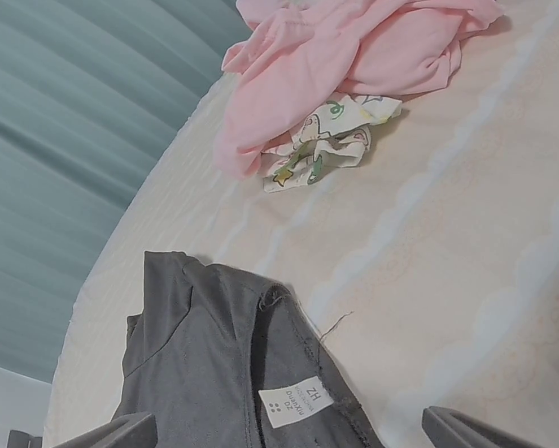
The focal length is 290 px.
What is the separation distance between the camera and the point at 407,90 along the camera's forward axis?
7.75 inches

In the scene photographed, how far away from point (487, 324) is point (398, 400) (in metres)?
0.050

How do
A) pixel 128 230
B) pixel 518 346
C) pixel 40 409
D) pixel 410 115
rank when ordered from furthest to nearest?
pixel 40 409
pixel 128 230
pixel 410 115
pixel 518 346

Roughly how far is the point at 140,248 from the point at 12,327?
6.208ft

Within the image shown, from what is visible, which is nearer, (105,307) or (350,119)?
(350,119)

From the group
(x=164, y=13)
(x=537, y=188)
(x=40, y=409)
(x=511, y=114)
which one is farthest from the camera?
(x=40, y=409)

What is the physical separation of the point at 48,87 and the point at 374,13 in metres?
1.518

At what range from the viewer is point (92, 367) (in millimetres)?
486

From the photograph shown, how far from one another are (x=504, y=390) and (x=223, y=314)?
0.198 metres

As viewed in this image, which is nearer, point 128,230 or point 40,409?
point 128,230

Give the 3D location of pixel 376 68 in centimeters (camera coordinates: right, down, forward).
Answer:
(7.0, -11.6, 20.1)

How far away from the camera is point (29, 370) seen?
165.9 cm

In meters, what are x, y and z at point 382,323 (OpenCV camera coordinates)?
(0.051, 0.048, 0.133)

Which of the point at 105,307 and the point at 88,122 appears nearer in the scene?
the point at 105,307

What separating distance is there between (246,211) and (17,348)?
2.425 metres

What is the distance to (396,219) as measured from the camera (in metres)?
0.160

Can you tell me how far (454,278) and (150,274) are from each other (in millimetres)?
332

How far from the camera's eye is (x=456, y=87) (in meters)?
0.179

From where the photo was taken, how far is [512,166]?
0.123 metres

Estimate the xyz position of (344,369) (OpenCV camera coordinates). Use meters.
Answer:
(0.033, 0.072, 0.133)

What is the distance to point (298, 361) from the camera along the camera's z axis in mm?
150

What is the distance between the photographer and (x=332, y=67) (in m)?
0.211

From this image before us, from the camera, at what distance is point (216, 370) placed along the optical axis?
204 millimetres
